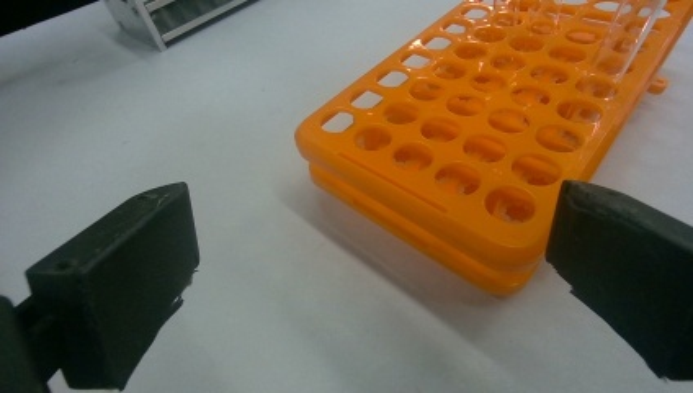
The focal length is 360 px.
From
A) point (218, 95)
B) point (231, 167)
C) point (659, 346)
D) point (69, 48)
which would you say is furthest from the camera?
point (69, 48)

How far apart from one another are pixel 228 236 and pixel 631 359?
19.5 cm

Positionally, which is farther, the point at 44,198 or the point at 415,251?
the point at 44,198

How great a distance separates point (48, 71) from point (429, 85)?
0.40 m

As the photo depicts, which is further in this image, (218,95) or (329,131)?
(218,95)

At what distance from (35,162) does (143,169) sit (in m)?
0.09

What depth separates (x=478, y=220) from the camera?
0.430ft

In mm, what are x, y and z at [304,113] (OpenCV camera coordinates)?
(-31, -62, 267)

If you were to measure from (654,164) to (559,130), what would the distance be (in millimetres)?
92

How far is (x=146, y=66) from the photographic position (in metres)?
0.34

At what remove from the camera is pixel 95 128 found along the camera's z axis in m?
0.29

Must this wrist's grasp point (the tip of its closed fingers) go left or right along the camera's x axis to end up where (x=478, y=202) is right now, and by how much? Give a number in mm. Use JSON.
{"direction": "right", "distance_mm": 42}

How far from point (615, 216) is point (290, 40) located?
1.093 ft

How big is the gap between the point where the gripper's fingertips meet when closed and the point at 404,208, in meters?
0.04

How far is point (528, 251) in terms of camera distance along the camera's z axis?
12.3cm

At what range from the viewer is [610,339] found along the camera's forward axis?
14.6 centimetres

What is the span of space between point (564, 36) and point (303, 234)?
0.617ft

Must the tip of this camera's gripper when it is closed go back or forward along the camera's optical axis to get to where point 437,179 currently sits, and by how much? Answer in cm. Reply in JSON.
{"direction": "forward", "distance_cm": 3.7}

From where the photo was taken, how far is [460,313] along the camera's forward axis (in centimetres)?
15.9

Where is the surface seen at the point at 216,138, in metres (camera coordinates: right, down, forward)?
(-0.095, -0.042, 0.260)

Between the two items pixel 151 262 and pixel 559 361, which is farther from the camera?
pixel 559 361

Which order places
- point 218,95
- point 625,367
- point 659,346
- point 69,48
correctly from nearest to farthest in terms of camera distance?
point 659,346 < point 625,367 < point 218,95 < point 69,48

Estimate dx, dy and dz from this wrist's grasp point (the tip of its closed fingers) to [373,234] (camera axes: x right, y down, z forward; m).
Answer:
(0.006, 0.014, 0.079)

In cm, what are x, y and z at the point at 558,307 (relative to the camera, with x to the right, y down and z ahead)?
(9.4, 4.9, 15.6)

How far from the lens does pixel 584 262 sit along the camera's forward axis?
76 millimetres

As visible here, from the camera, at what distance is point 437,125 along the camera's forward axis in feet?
0.56

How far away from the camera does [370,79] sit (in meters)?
0.20
